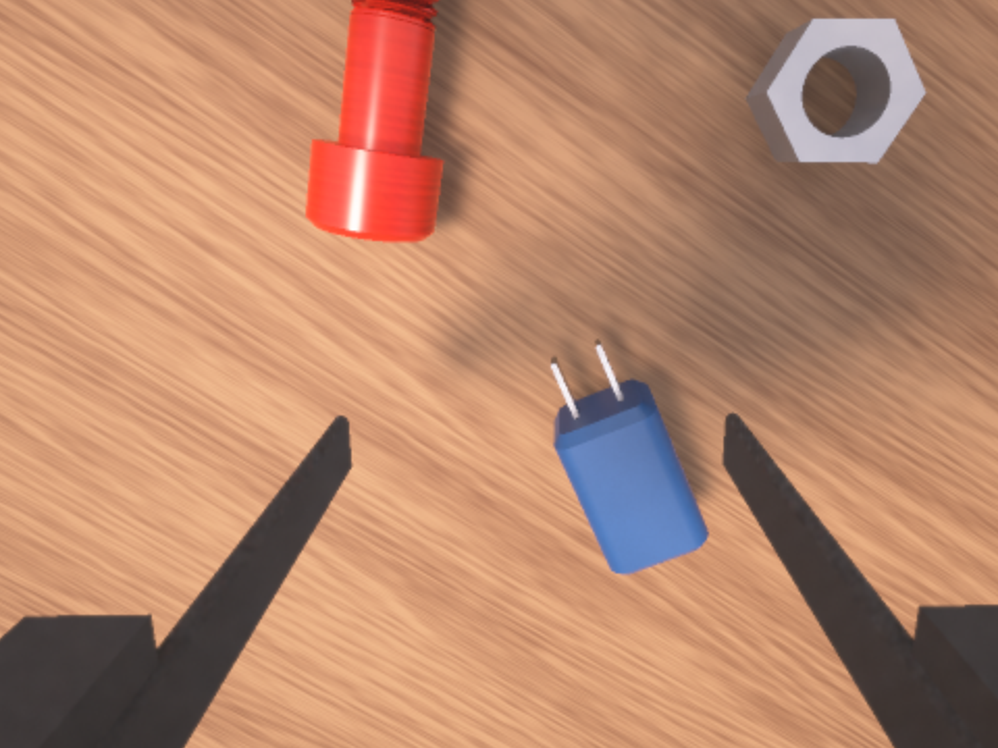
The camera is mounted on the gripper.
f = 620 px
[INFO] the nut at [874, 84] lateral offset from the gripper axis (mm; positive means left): -82
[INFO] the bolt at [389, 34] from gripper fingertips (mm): 94
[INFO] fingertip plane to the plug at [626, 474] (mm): 22
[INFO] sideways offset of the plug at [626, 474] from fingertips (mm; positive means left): -23
